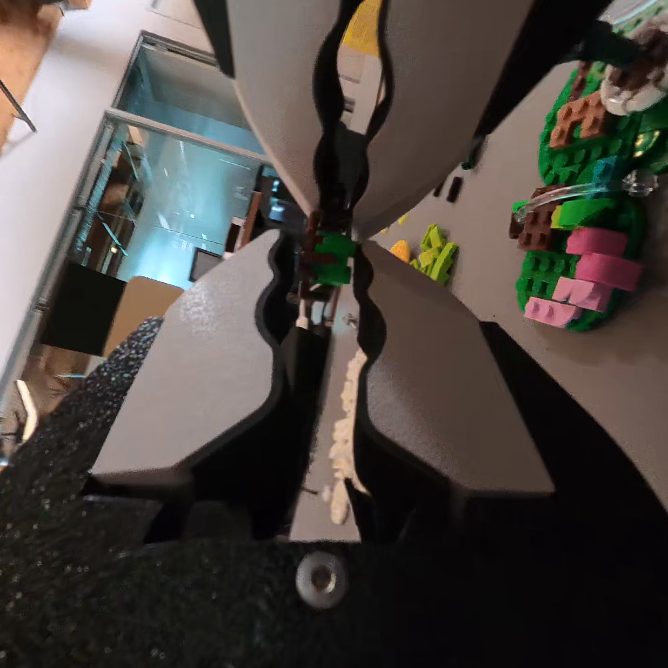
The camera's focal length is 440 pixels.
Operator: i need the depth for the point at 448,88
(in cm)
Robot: approximately 9.0 centimetres
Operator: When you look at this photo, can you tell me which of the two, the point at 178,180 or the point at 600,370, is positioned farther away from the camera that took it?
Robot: the point at 178,180
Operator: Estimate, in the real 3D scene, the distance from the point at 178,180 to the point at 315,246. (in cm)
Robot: approximately 438.9 centimetres
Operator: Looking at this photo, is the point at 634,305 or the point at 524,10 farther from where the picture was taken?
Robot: the point at 634,305
